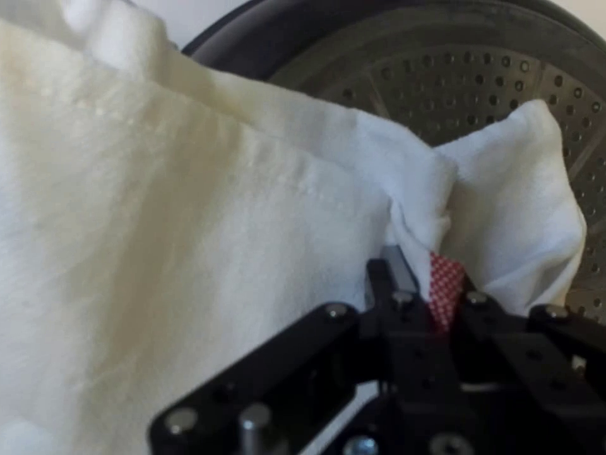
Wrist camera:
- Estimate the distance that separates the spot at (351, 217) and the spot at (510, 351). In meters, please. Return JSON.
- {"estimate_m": 0.082}
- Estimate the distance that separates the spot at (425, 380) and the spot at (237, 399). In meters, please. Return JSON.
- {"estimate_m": 0.037}
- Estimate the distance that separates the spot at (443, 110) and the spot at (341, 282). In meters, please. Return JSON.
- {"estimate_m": 0.095}
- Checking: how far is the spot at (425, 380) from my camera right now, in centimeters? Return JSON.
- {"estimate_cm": 8.9}
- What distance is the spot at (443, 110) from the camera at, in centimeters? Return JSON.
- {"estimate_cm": 20.5}
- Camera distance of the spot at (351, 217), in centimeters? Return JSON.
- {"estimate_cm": 17.0}
